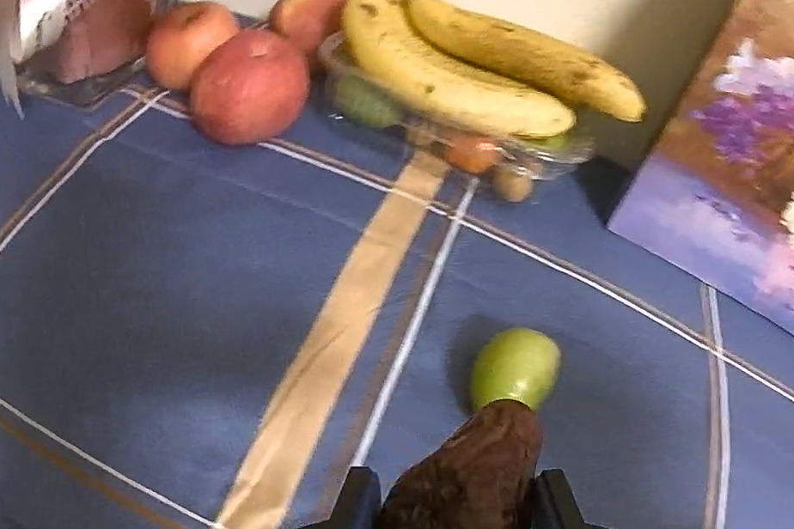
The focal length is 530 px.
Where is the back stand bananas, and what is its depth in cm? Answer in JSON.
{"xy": [485, 61], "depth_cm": 30.9}
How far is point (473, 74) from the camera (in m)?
0.31
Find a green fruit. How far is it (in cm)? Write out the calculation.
Pixel: (516, 367)
Opposite edges: (471, 369), (558, 369)
Span in the image = 558 - 471 = 87 px
Real span ≈ 4.1 cm
Distance = focal length · real span / span in the image = 530 · 4.1 / 87 = 25.0 cm
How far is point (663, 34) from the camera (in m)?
0.33
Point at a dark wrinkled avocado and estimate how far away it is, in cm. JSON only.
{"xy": [461, 512], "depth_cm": 9.8}
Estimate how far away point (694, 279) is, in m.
0.37
